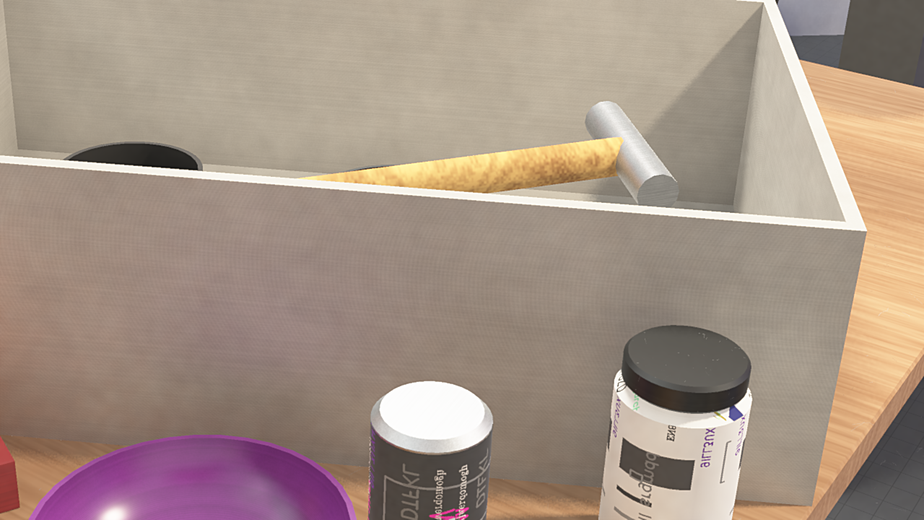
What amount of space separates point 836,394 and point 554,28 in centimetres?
36.0

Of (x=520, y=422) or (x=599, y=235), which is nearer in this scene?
(x=599, y=235)

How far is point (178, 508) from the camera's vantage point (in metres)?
0.743

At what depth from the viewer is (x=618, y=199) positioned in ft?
3.726

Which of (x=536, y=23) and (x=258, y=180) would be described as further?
(x=536, y=23)

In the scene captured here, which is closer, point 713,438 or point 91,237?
point 713,438

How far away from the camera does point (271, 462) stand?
0.748m

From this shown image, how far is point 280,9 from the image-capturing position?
3.587ft

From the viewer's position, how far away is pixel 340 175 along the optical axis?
2.865 ft

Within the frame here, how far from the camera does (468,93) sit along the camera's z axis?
1.112 meters

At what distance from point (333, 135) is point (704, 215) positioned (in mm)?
480

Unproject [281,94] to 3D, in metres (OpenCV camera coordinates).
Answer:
(-0.142, -0.130, 1.125)

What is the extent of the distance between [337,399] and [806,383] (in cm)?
25.3

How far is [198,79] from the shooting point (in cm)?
112.4

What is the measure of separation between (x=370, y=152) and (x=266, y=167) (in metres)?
0.087

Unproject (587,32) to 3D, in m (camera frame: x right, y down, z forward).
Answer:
(0.096, -0.173, 1.082)

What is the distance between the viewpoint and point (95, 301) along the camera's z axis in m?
0.767
